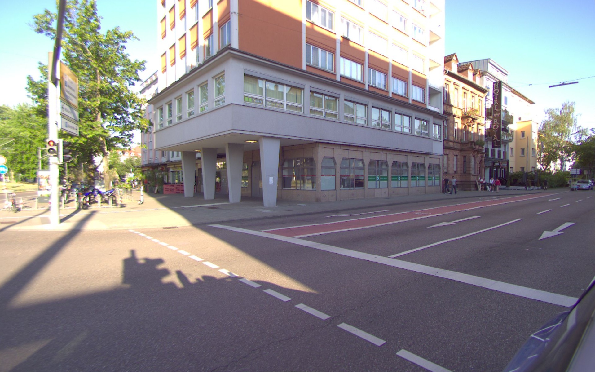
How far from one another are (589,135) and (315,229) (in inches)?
2514

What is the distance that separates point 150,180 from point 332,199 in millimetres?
26152

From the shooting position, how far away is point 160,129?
24915 millimetres

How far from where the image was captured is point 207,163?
24.4 m

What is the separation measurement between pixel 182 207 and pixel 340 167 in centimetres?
1113

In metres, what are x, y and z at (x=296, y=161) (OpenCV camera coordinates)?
(0.19, -1.51, 22.76)

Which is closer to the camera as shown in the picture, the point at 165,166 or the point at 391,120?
the point at 391,120

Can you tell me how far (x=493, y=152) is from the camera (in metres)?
43.8

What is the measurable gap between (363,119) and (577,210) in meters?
13.8

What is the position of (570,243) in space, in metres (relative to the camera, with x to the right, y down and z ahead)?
(6.72, 1.42, 7.47)

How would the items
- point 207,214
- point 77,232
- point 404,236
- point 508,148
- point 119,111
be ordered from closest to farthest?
1. point 404,236
2. point 77,232
3. point 207,214
4. point 119,111
5. point 508,148

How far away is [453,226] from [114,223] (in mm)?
12400

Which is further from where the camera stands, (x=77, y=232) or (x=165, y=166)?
(x=165, y=166)

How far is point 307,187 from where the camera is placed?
21.9 meters

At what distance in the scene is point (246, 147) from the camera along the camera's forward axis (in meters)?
24.8

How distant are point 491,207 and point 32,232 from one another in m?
20.6

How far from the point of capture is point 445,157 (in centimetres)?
3382

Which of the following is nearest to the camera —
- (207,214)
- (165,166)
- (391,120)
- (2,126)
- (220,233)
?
(220,233)

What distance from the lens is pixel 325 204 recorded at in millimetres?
18700

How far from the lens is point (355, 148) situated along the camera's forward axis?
922 inches

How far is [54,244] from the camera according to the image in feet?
25.5

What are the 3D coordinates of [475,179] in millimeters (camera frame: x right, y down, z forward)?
(21456, -384, 36248)
